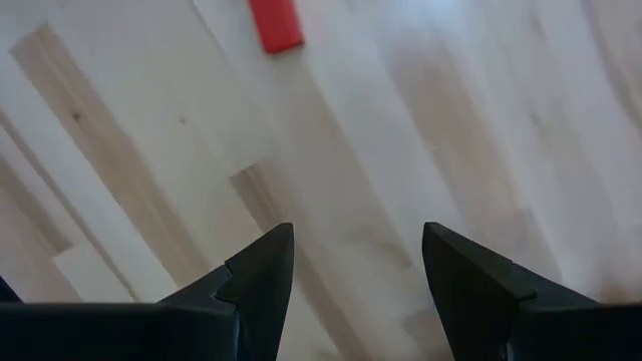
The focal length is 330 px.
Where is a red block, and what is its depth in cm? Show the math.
Position in the image: (275, 23)
Endpoints: (257, 28), (298, 16)
Span in the image = √((298 - 257)² + (28 - 16)²) = 43 px
Actual span ≈ 2.5 cm
Distance = focal length × actual span / span in the image = 330 × 2.5 / 43 = 19.2 cm
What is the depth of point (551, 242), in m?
0.216
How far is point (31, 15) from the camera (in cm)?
21.5
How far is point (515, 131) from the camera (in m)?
0.201
